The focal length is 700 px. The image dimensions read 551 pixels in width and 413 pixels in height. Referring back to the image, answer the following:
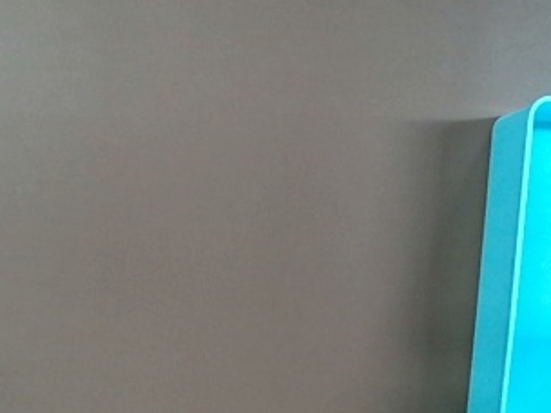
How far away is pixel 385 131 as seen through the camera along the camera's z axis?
60.2 cm

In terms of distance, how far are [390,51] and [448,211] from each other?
0.472 feet

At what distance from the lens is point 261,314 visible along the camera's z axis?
61.1 cm

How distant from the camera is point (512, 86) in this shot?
60.4cm

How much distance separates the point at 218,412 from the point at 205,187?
7.91 inches

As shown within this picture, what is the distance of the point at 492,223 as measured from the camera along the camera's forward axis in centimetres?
58.8

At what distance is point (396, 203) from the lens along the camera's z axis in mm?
609

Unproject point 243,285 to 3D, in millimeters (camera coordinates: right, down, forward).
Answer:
(-28, 69, 608)

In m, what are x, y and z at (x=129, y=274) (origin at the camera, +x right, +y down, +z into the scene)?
(-0.126, 0.059, 0.601)

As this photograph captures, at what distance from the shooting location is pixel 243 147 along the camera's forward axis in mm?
597

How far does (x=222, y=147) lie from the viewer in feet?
1.956

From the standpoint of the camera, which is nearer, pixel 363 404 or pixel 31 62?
pixel 31 62

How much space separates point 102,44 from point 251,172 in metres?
0.163

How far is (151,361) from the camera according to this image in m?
0.609

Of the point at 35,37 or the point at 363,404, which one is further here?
the point at 363,404

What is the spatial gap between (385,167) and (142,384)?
285mm

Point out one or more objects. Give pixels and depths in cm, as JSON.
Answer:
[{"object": "blue box", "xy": [484, 354], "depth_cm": 58.1}]
